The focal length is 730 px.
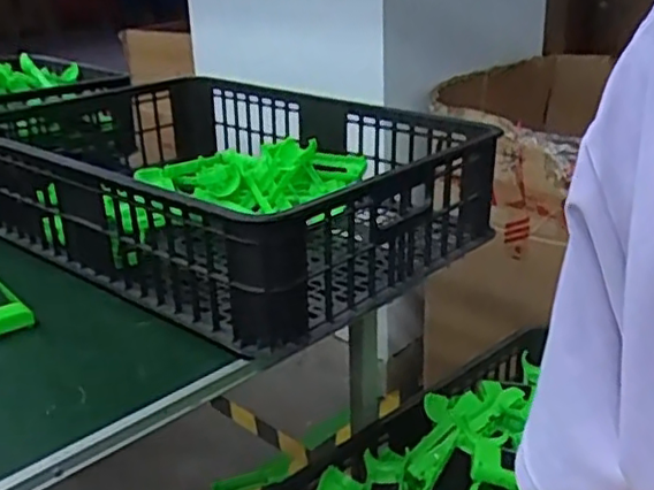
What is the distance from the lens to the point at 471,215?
0.874 m

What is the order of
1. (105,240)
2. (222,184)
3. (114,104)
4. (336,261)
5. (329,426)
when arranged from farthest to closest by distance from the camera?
(329,426)
(114,104)
(222,184)
(105,240)
(336,261)

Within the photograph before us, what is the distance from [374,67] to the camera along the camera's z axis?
7.357 ft

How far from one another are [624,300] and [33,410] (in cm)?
49.0

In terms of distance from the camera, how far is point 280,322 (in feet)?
2.134

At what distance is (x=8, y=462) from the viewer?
53.3 cm

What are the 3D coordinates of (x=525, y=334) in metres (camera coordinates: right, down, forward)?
(0.299, 0.134, 1.096)

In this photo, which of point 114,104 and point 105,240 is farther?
point 114,104

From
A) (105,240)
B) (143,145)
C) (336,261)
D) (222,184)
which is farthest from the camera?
(143,145)

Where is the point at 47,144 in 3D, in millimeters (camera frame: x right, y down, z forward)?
(-423, -153, 1120)

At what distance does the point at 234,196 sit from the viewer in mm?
953

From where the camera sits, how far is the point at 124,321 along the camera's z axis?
72.1cm

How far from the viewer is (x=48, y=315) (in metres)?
0.730

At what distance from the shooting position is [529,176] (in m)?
1.447

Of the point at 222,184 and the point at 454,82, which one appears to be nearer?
the point at 222,184

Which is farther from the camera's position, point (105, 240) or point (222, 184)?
point (222, 184)

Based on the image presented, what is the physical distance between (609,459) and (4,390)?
1.612 ft

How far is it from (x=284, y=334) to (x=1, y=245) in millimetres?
435

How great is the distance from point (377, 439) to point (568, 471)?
575 mm

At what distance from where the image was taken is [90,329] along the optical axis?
2.323ft

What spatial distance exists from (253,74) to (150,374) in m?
1.215

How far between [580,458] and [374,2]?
1.812 m

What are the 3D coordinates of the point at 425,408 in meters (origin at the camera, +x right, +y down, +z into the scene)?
(0.126, 0.210, 0.936)
